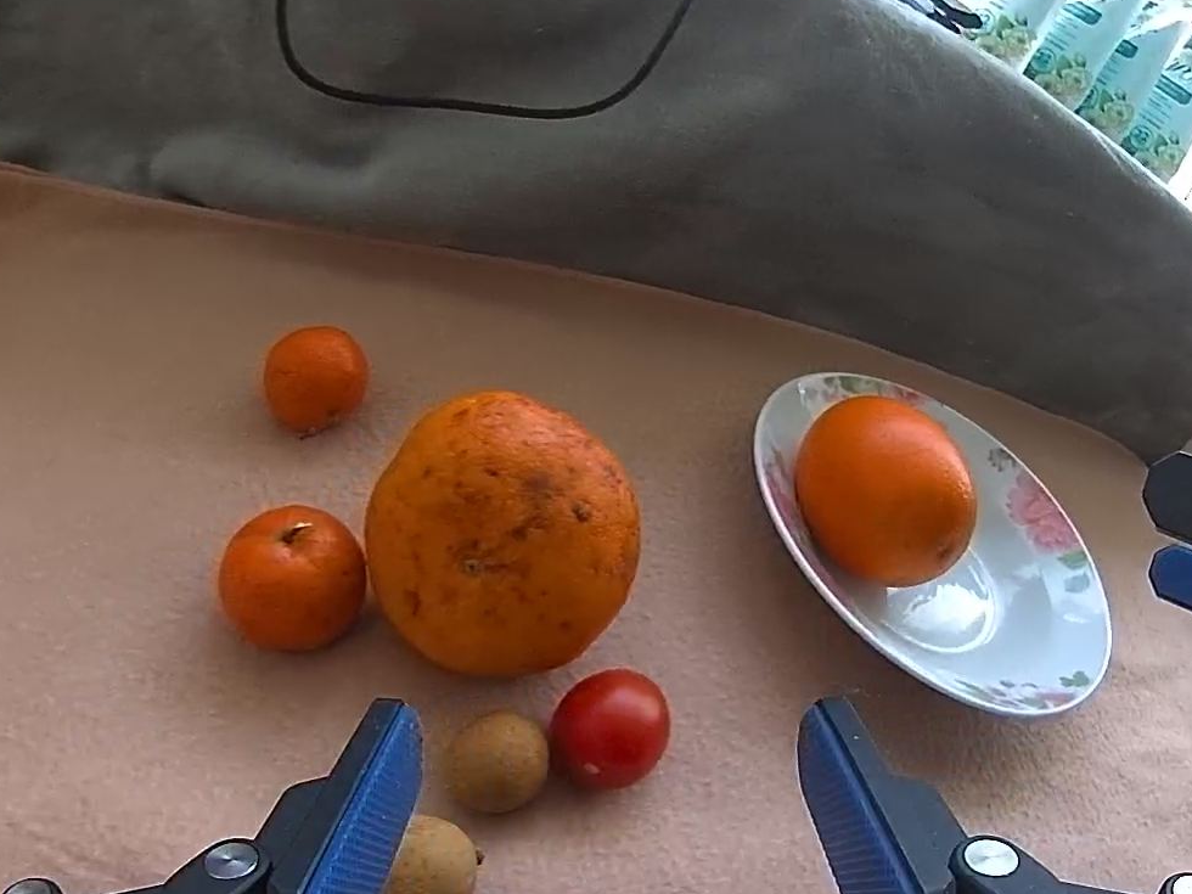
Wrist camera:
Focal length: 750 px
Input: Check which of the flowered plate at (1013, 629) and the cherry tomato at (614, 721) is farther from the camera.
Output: The flowered plate.
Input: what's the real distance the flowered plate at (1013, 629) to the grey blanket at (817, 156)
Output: ~22 cm.
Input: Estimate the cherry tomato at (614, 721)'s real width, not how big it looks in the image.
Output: ~3 cm.
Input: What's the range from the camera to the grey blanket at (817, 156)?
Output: ~30 cm.
